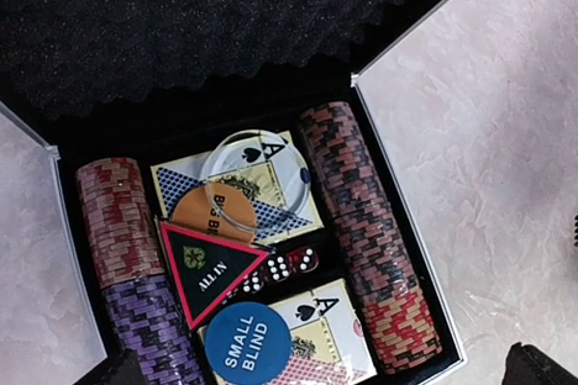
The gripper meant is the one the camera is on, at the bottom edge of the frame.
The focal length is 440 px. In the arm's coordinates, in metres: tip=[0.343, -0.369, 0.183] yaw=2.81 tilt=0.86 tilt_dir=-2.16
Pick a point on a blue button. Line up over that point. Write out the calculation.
Blue button: pixel (247, 338)
Going straight down, the gripper lands at: (249, 347)
Gap right in the picture ≈ -0.001 m
Gap up in the picture ≈ 0.005 m
Picture right, in the arm's axes = (cos(yaw), sin(yaw)) = (cos(2.81), sin(2.81)) = (-0.946, 0.326)
Picture up, in the arm's axes = (-sin(yaw), cos(yaw)) = (-0.326, -0.946)
Move = gap right * picture right + gap up * picture up = -0.001 * (-0.946, 0.326) + 0.005 * (-0.326, -0.946) = (-0.001, -0.005) m
Goal = tip + move = (0.343, -0.369) + (-0.001, -0.005) = (0.342, -0.374) m
Length of the move = sqrt((-0.001)^2 + (-0.005)^2) = 0.005 m
Lined up before moving (within 0.02 m)? 0.005 < 0.02, so yes
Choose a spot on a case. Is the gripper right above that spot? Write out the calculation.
Case: pixel (115, 51)
Going straight down, the gripper lands at: (249, 347)
Gap right in the picture ≈ -0.074 m
Gap up in the picture ≈ 0.125 m
Picture right, in the arm's axes = (cos(yaw), sin(yaw)) = (cos(2.81), sin(2.81)) = (-0.946, 0.326)
Picture up, in the arm's axes = (-sin(yaw), cos(yaw)) = (-0.326, -0.946)
Move = gap right * picture right + gap up * picture up = -0.074 * (-0.946, 0.326) + 0.125 * (-0.326, -0.946) = (0.029, -0.142) m
Goal = tip + move = (0.343, -0.369) + (0.029, -0.142) = (0.372, -0.511) m
Length of the move = sqrt(0.029^2 + (-0.142)^2) = 0.145 m
Lined up (within 0.02 m)? 0.145 >= 0.02, so no
